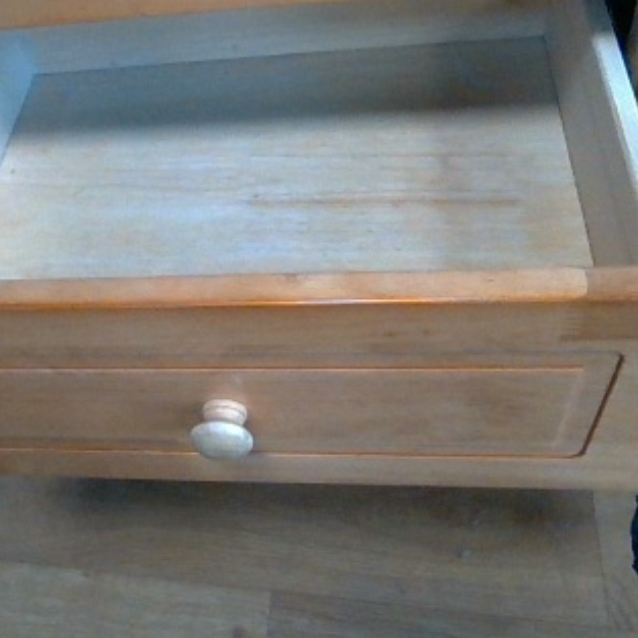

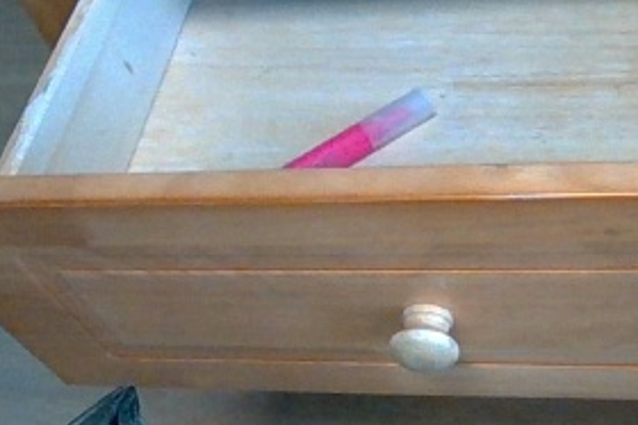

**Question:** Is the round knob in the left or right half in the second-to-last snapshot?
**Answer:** left

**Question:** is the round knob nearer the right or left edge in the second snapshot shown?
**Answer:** right

